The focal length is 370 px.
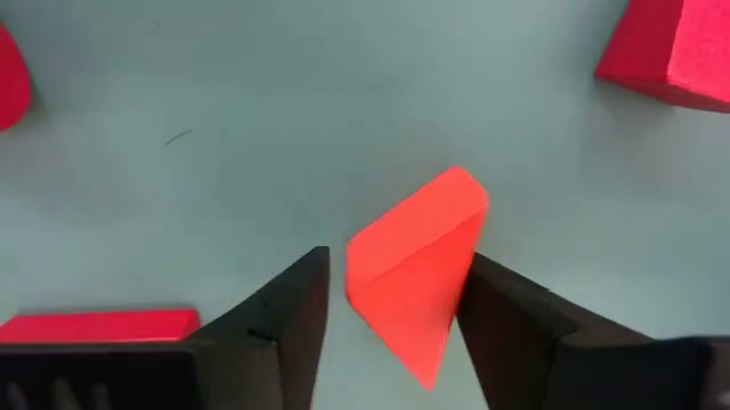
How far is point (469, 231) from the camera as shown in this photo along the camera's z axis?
0.082 metres

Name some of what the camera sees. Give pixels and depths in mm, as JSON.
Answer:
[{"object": "orange-red wedge", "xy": [416, 268], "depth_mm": 80}]

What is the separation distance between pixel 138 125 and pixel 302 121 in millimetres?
49

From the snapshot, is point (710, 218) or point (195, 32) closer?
point (195, 32)

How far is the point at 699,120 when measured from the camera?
0.363ft

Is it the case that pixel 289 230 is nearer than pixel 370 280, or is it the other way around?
pixel 370 280

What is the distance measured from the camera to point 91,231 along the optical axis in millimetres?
121

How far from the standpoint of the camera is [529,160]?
0.115 meters

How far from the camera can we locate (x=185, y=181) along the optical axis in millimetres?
116

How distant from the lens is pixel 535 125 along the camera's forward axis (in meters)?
0.111

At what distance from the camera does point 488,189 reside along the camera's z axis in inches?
4.67

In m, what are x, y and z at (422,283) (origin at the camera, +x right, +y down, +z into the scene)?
(0.013, 0.018, 0.083)

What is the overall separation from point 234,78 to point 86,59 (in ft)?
0.135

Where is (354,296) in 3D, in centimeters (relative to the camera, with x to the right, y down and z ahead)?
(-0.2, 2.0, 7.9)

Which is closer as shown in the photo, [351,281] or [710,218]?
[351,281]

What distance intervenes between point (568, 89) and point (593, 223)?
0.047 metres

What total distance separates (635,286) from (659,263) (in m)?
0.011

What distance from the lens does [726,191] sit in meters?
0.119
